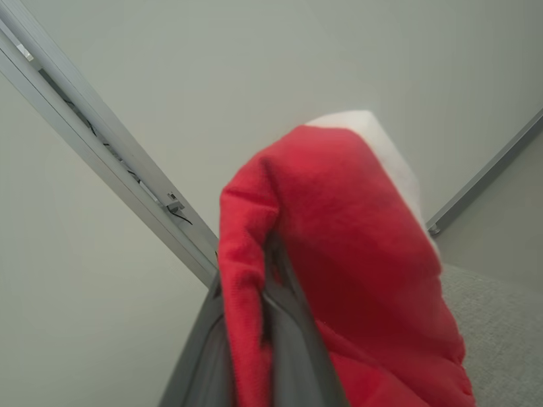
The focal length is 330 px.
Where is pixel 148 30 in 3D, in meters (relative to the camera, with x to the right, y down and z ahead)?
(-0.174, -0.243, 0.455)

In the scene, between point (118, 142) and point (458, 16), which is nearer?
point (118, 142)

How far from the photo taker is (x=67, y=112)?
432mm

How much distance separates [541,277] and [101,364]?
0.800 m

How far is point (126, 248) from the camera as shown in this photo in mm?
493

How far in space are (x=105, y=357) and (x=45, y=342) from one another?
0.309 ft

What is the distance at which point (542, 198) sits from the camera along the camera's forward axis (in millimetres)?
755

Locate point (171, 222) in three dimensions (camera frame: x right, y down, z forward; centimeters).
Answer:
(-16.2, 3.1, 51.9)

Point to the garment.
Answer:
(357, 250)

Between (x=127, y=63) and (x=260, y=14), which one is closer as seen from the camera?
(x=127, y=63)

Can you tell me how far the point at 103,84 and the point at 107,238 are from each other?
223 mm

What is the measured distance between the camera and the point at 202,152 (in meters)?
0.520

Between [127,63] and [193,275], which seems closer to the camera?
[127,63]

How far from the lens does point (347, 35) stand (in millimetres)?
582

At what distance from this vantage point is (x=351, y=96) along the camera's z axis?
2.003ft

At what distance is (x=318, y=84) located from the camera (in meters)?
0.579

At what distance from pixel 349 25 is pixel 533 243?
22.21 inches

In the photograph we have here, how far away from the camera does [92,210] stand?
464mm
